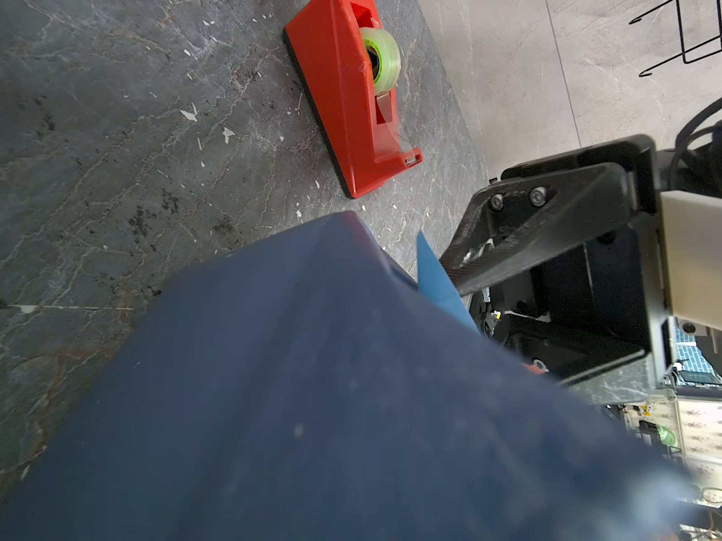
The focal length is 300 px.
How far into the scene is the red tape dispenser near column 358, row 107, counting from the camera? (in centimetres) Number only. 25.5
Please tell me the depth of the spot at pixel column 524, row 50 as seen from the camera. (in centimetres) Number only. 54.2
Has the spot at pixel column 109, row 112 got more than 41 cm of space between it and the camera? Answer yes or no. no
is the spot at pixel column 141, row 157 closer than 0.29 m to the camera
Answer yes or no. yes
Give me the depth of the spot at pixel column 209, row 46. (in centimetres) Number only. 21.4
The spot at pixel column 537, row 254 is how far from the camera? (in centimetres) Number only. 9.7
